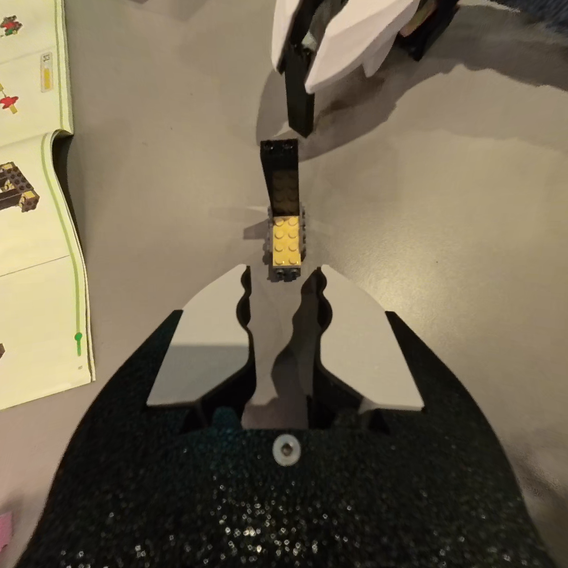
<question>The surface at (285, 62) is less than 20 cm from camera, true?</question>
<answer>Yes</answer>
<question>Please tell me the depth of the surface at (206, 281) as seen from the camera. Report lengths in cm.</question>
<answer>15.2</answer>
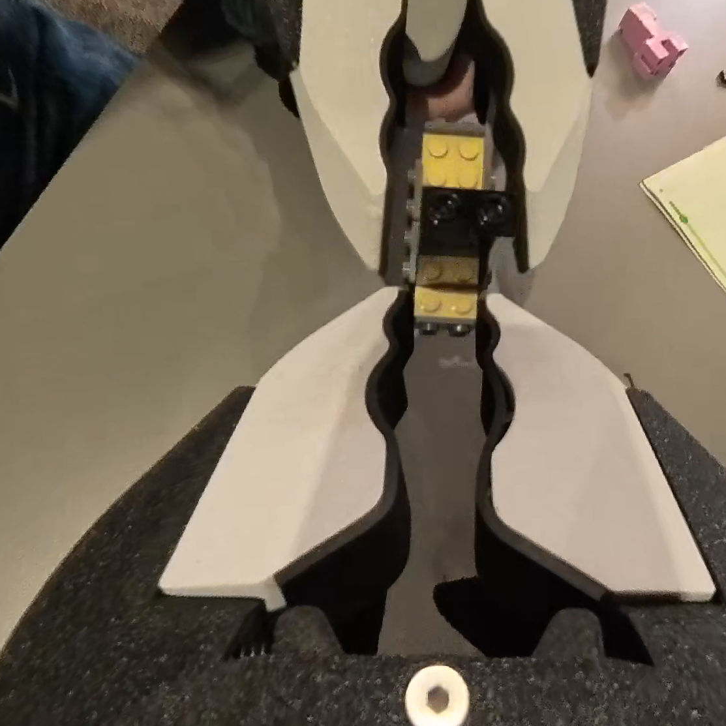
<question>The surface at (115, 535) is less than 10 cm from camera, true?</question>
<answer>Yes</answer>
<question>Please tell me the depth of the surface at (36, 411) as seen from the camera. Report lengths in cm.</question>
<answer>20.5</answer>
